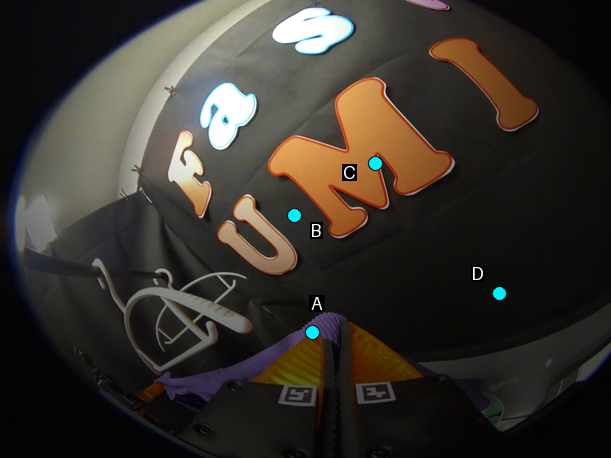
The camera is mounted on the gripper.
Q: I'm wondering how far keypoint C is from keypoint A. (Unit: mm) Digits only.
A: 459
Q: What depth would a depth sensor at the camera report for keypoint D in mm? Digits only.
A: 465
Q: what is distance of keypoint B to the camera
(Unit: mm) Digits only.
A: 634
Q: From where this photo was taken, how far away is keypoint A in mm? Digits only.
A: 126
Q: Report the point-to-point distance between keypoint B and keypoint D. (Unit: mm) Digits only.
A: 753
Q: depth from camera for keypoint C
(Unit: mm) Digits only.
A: 472
